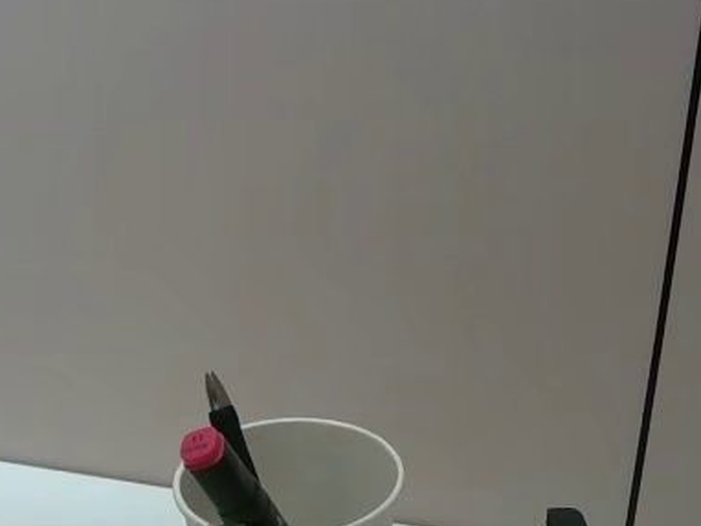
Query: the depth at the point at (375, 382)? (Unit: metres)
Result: Roughly 0.411 m from the viewpoint.
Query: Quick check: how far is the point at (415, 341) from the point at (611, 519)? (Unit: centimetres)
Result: Approximately 15.1 cm.
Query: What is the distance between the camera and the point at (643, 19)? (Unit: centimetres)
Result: It's 32.3 cm away.
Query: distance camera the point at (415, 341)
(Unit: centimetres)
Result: It's roughly 39.7 cm from the lens.
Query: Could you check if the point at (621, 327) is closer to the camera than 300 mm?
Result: No.
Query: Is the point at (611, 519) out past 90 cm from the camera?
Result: No.
